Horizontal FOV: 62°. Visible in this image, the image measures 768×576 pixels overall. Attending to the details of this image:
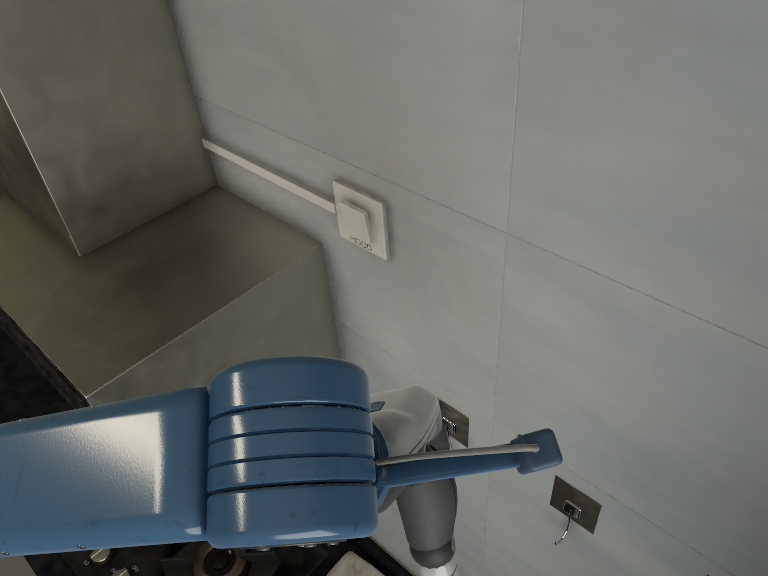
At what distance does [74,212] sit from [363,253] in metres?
0.404

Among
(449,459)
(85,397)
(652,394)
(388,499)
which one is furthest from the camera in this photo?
(85,397)

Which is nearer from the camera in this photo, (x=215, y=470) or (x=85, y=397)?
(x=215, y=470)

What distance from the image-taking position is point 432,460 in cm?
34.2

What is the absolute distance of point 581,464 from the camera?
75.6 centimetres

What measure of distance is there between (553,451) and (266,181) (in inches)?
27.99

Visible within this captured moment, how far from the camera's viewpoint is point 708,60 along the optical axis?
424mm

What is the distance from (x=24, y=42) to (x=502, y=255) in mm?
606

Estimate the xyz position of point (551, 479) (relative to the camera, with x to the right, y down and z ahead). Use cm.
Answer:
(21.4, 24.5, 81.8)

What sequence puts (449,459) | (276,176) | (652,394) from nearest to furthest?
(449,459), (652,394), (276,176)

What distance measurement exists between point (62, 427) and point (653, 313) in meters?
0.471

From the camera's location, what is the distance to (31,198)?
931mm

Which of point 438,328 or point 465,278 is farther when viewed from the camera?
point 438,328

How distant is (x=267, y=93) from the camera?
0.807 meters

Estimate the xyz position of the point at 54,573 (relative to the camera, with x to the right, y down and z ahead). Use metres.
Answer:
(-0.769, 0.666, 1.493)

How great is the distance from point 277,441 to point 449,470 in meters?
0.106

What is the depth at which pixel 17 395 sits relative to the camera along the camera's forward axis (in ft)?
6.300

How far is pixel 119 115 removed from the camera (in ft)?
2.852

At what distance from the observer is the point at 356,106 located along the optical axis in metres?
0.700

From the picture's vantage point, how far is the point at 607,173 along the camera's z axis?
20.61 inches

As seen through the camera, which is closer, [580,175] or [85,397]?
[580,175]

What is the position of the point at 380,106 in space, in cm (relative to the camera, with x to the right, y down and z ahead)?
(-0.4, -19.1, 67.3)

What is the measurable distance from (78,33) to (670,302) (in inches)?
29.19
